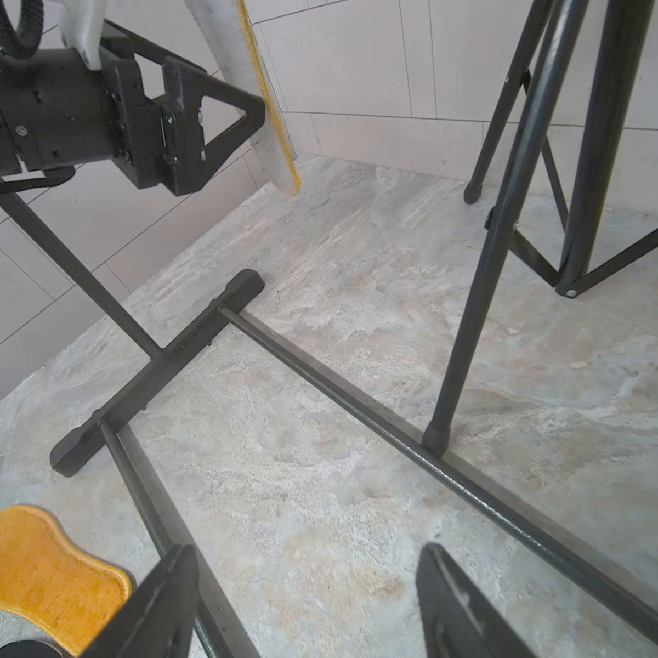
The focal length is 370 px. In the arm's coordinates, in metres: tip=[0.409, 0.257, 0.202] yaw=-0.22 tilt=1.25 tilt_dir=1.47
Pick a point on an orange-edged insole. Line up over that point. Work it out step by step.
Orange-edged insole: pixel (43, 581)
Going straight down, the gripper lands: below the picture
Error right in the picture ≈ -0.326 m
Error up in the picture ≈ 0.062 m
Picture right, in the arm's axes = (cos(yaw), sin(yaw)) = (cos(-0.22), sin(-0.22)) = (0.976, -0.218)
Picture up, in the arm's axes = (-sin(yaw), cos(yaw)) = (0.218, 0.976)
Move = error right × picture right + error up × picture up = -0.326 × (0.976, -0.218) + 0.062 × (0.218, 0.976) = (-0.305, 0.132) m
Target = tip + move = (0.409, 0.257) + (-0.305, 0.132) = (0.104, 0.389) m
Length of the move = √((-0.305)² + 0.132²) = 0.332 m
Already lined up (within 0.02 m)? 0.332 ≥ 0.02, so no
